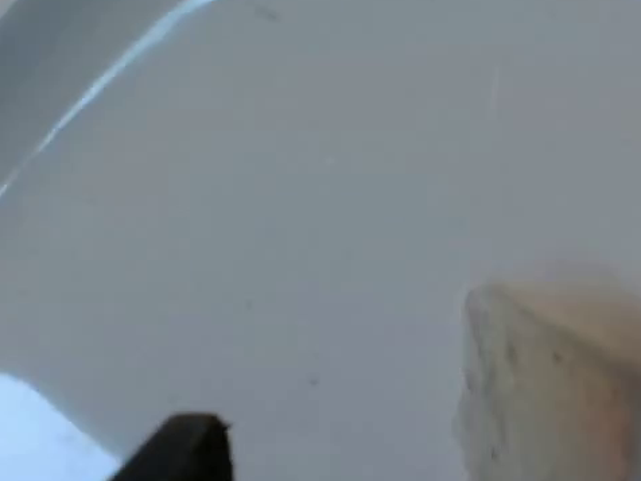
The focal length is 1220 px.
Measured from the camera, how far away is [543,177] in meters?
0.17

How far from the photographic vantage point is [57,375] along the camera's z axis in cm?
19.9

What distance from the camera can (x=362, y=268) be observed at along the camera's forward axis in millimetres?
179

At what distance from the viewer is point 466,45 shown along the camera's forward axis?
164 millimetres

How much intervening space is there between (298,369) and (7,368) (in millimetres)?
48

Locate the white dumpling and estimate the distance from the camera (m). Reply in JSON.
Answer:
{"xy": [547, 446], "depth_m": 0.179}

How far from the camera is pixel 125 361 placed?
195 millimetres

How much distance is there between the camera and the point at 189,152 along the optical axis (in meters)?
0.18

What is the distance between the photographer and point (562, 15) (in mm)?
159

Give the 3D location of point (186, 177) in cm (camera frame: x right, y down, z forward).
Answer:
(-2.0, -0.9, 18.3)

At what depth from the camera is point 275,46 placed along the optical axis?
172mm

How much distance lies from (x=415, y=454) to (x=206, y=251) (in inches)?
1.73

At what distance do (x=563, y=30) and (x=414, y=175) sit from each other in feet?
0.10

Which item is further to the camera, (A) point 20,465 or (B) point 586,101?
(A) point 20,465

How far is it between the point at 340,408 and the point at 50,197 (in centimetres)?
5.5

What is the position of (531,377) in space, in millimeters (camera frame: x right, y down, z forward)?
(31, 20, 176)
